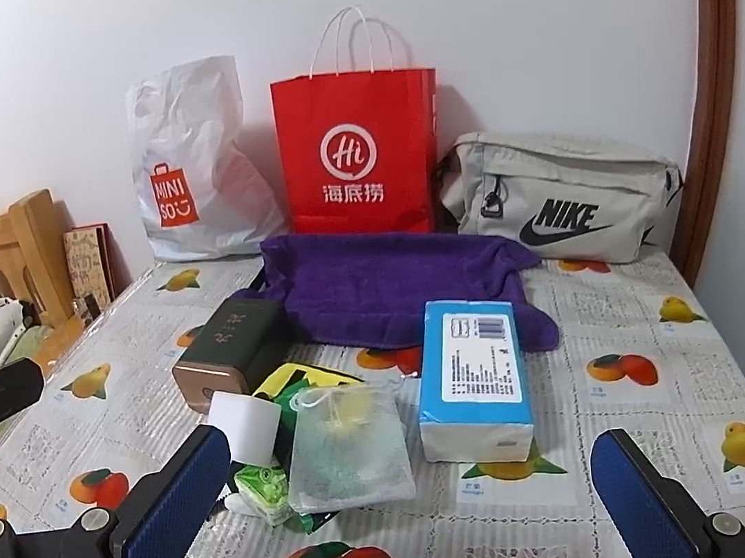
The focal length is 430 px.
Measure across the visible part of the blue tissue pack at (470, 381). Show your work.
Real size ≈ 8.7 cm
Edge pixels: (421, 381), (526, 381)
Apparent size = 526 − 421 = 105 px
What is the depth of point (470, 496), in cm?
31.3
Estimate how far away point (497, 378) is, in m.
0.346
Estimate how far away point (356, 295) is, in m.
0.552
